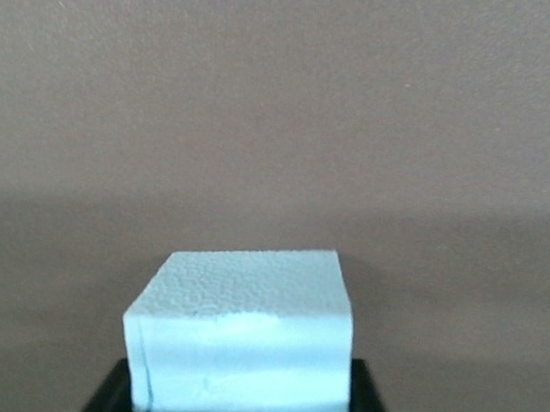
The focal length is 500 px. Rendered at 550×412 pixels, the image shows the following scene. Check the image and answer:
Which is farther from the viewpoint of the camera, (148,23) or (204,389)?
(148,23)

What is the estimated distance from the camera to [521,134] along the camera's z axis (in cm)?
16.7

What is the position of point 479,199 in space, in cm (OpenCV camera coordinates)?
(7.0, -0.2, 17.1)

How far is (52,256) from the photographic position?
0.571ft

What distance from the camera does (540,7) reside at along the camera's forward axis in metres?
0.160

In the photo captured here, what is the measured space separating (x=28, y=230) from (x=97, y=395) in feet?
0.229

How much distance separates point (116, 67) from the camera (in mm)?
163

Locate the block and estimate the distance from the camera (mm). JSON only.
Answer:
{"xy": [242, 313], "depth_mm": 127}

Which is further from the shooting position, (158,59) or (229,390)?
(158,59)

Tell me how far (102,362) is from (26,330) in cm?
3.0

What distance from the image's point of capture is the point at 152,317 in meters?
0.126

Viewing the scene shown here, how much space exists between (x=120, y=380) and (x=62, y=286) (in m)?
0.052

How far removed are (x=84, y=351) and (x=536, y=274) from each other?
0.165 m

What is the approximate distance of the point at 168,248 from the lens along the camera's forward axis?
0.174m

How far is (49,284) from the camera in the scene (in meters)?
0.176

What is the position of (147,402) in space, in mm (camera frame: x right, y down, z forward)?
(-34, 52, 129)

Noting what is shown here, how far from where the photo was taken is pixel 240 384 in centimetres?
12.8

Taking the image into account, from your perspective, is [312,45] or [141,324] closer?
[141,324]
